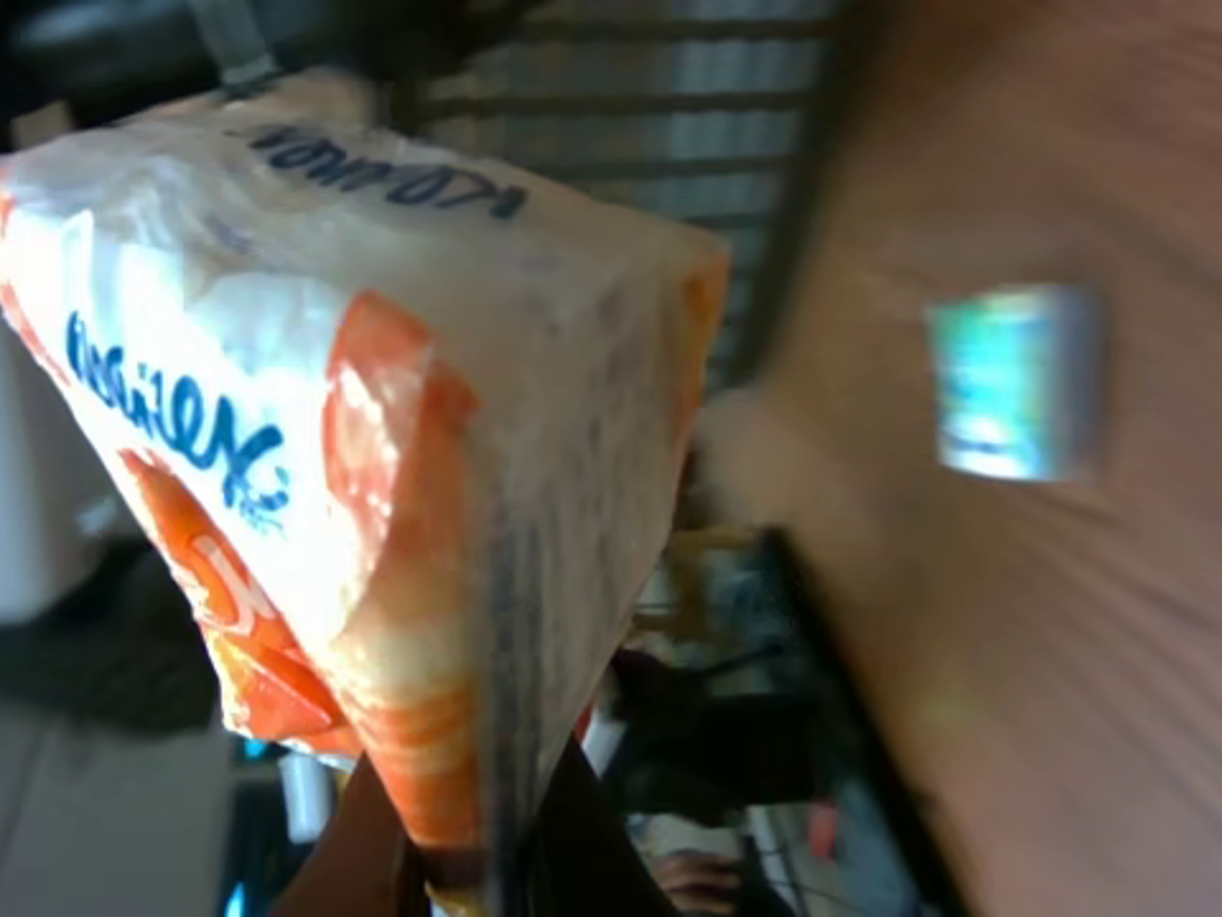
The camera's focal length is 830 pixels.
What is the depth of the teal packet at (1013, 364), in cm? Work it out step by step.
True span ≈ 7.3 cm
Endpoints: (1013, 289), (1013, 477)
Apparent span = 477 - 289 = 188 px
Distance from the camera = focal length · true span / apparent span = 830 · 7.3 / 188 = 32.2 cm
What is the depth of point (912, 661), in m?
0.42
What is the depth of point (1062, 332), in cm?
31.0
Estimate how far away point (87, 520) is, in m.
0.37
